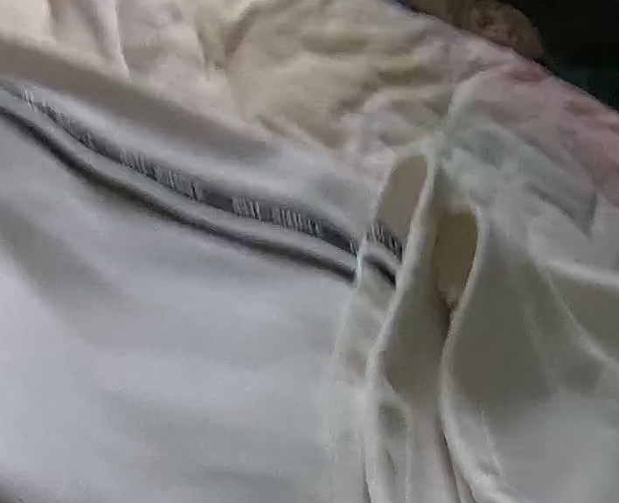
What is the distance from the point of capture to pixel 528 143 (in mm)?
495

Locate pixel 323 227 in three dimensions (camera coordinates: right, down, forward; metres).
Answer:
(0.006, -0.011, 0.298)

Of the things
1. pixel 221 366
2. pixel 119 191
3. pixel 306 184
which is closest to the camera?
pixel 221 366

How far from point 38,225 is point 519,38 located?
45.99 inches

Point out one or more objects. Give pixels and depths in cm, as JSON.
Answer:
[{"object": "cream-white sweatshirt", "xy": [69, 348], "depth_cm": 19.7}]

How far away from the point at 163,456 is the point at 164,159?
15.6 centimetres

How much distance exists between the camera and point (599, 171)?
0.51m

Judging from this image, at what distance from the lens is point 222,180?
0.30 m

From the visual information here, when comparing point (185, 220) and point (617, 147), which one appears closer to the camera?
point (185, 220)

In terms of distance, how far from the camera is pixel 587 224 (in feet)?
1.47

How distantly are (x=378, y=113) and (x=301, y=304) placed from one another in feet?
0.73

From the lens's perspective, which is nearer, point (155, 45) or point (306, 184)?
point (306, 184)

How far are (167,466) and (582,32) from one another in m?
1.35

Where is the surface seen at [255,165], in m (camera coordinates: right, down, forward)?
(-0.027, -0.042, 0.317)

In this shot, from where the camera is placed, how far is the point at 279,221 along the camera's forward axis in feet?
0.96

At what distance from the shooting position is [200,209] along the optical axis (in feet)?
0.92

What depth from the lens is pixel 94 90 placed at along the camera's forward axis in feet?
0.99

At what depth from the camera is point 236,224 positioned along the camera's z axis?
0.28m
